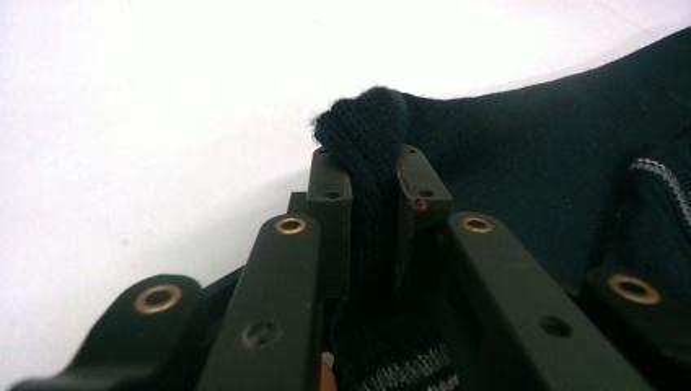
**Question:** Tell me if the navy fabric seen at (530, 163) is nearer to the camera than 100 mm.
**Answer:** nope

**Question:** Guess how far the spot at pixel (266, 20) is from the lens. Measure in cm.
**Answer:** 24.4

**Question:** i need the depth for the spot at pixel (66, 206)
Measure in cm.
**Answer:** 15.2

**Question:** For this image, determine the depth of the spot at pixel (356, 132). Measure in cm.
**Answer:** 10.7

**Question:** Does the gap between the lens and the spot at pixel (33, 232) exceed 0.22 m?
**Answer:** nope

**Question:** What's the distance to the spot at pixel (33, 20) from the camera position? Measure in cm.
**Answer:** 22.1

